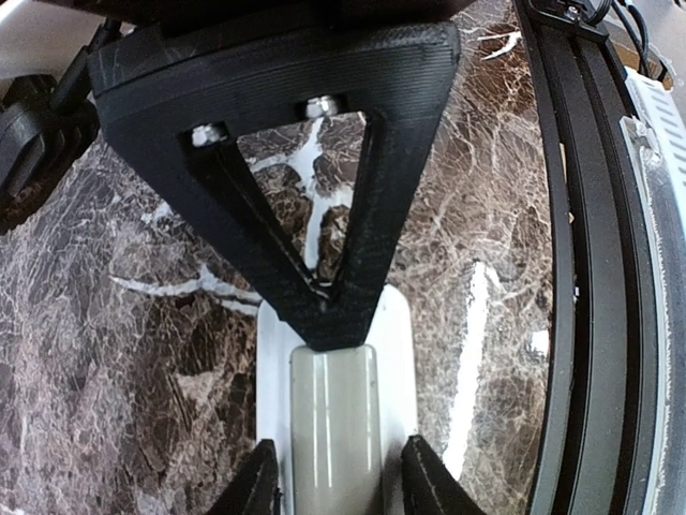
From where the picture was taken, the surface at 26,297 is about 13.7 cm away.
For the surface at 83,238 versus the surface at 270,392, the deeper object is the surface at 83,238.
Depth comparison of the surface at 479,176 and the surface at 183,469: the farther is the surface at 479,176.
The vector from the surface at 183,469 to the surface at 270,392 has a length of 4.5 cm.
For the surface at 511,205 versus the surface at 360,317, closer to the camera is the surface at 360,317.
